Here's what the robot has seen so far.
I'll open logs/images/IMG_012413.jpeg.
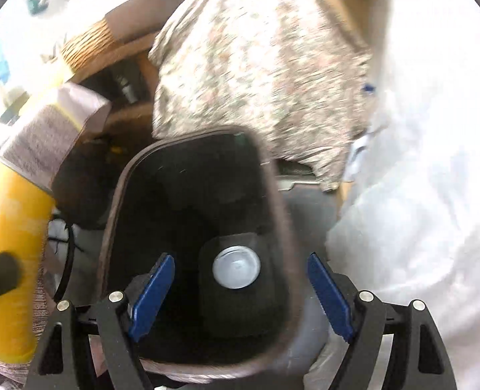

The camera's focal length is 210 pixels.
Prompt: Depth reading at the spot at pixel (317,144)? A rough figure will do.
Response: 23 inches

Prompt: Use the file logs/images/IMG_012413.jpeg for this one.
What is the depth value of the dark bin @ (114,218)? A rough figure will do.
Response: 9 inches

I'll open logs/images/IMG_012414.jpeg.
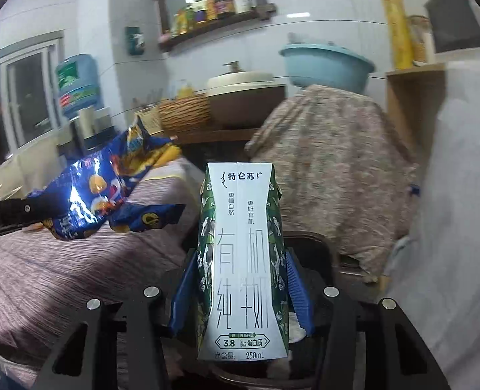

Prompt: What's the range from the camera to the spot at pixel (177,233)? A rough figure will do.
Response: 12 inches

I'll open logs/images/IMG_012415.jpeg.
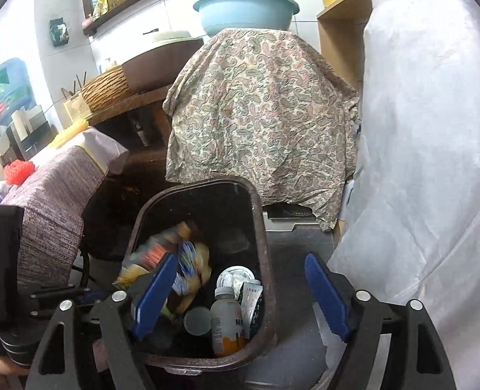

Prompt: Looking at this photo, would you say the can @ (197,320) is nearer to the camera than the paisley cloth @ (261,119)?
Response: yes

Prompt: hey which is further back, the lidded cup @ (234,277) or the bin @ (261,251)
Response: the lidded cup

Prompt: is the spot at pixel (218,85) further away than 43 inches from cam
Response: no

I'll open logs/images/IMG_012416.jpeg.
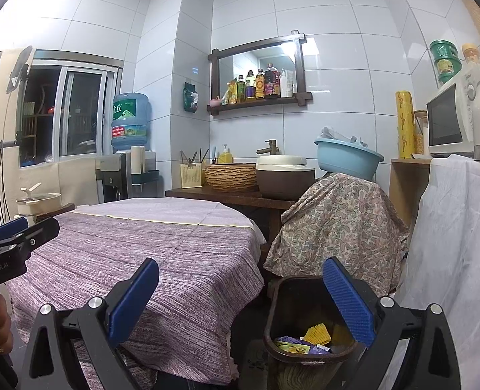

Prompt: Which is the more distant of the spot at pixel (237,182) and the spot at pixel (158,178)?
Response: the spot at pixel (158,178)

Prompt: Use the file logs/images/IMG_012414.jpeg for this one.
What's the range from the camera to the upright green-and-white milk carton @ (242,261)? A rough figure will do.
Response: 4 inches

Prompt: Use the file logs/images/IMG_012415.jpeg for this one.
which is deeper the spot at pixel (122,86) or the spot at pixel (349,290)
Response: the spot at pixel (122,86)

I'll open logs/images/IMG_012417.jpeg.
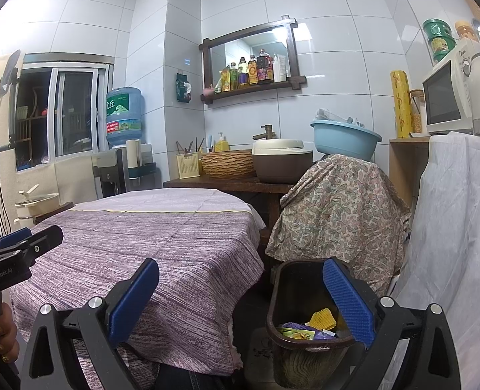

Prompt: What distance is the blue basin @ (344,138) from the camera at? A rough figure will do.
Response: 29 inches

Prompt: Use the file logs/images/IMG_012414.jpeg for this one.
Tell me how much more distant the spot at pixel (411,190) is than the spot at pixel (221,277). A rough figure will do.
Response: 17 inches

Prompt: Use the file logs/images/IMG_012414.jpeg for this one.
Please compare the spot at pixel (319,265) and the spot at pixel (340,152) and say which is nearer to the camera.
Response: the spot at pixel (319,265)

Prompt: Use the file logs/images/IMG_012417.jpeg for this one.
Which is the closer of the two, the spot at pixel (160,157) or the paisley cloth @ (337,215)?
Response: the paisley cloth @ (337,215)

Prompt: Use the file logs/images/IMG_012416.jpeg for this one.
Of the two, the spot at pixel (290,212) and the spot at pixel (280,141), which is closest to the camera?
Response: the spot at pixel (290,212)

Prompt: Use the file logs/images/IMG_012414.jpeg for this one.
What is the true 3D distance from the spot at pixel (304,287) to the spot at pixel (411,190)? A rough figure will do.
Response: 28 inches

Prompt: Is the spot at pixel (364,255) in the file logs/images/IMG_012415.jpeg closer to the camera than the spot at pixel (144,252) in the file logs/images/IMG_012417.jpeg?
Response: yes

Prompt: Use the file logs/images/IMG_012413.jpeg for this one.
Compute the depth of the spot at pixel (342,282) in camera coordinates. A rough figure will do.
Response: 3 inches

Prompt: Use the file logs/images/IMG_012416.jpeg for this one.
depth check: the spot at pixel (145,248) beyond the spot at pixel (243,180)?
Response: no

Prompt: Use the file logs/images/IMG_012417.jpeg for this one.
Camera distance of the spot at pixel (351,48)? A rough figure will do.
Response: 35 inches

